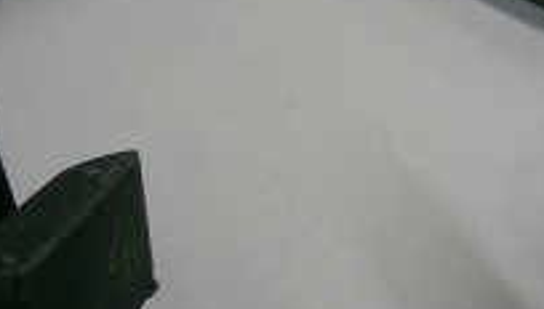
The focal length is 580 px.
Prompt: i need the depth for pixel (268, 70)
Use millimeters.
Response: Its depth is about 215 mm.

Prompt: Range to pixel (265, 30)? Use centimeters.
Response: Around 22.8 cm.

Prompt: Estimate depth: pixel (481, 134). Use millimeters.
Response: Roughly 166 mm from the viewpoint.

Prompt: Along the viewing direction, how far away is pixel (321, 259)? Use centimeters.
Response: Roughly 16.3 cm from the viewpoint.

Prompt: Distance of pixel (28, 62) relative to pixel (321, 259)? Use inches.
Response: The distance is about 7.1 in.

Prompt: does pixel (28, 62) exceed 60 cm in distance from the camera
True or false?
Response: False

